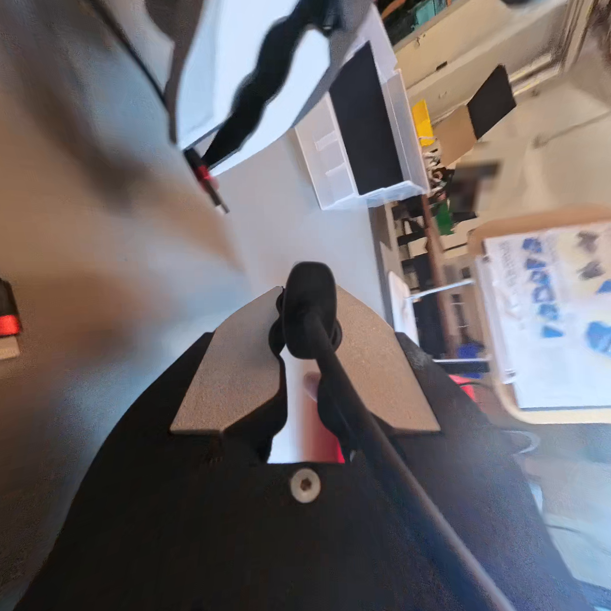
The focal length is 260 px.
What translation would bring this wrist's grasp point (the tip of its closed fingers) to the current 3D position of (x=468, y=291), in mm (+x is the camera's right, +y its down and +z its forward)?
(1039, -84, 1485)

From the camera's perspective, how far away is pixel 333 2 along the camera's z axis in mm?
120

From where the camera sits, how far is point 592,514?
287.8 cm

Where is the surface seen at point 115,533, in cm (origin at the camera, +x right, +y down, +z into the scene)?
(-3.2, 3.9, 4.4)

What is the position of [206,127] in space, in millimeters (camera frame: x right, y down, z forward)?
(-41, -73, 106)

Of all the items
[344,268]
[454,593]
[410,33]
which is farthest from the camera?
[410,33]

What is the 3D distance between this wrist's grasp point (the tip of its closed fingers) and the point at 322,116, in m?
0.218

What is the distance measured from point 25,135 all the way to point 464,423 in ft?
0.597

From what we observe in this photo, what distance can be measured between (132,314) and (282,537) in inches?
4.49

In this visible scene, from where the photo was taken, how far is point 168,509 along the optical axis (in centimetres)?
4.6

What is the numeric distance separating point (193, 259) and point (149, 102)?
0.093 metres

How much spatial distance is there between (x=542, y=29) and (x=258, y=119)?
590.3cm

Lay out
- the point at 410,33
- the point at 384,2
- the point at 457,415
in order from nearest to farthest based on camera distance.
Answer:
the point at 457,415
the point at 384,2
the point at 410,33

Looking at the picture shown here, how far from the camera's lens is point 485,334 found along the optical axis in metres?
0.438

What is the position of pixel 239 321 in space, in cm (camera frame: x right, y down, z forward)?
(-2.6, 0.6, 9.9)

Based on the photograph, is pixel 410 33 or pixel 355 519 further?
pixel 410 33

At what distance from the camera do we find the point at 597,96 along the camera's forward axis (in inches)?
134.25

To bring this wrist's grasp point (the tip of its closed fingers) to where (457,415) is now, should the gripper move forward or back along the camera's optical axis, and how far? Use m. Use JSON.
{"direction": "back", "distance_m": 0.078}

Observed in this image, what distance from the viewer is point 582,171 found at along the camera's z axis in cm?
341.8

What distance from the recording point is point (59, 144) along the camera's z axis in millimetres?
109

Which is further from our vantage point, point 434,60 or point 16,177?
point 434,60

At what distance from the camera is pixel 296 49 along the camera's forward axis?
0.118 metres

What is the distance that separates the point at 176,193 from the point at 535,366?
53.1 cm

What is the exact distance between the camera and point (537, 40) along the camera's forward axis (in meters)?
3.573

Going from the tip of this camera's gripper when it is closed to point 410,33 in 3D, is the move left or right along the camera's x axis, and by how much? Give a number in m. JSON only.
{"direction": "right", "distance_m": 1.807}

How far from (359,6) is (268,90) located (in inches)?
2.70

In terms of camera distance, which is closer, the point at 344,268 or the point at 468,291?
the point at 344,268
